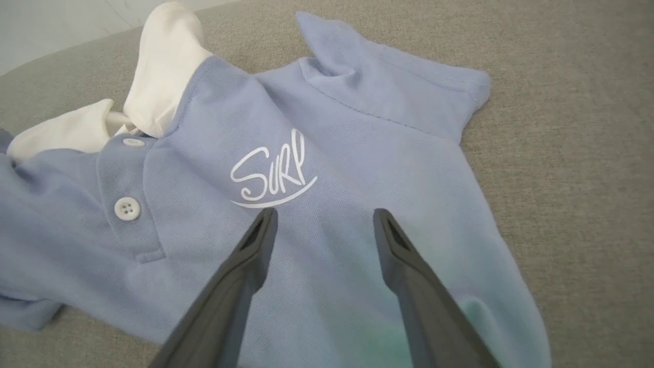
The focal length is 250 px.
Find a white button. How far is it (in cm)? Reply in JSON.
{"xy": [128, 207], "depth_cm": 13.6}
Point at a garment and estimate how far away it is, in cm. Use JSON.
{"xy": [321, 138], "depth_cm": 15.6}
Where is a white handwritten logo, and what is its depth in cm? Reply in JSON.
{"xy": [278, 175], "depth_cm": 14.1}
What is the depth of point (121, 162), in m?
0.14
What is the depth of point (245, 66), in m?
0.23
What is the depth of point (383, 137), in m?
0.14
